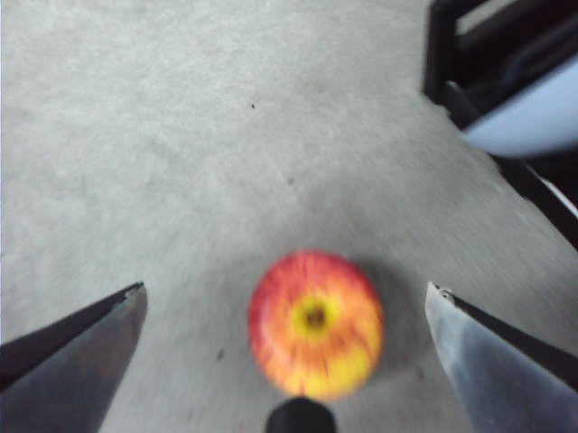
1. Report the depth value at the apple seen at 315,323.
193 mm
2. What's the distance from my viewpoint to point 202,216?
295 mm
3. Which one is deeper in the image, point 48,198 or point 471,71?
Point 48,198
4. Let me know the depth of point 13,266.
321 mm
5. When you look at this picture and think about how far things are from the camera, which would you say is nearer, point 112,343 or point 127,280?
Point 112,343
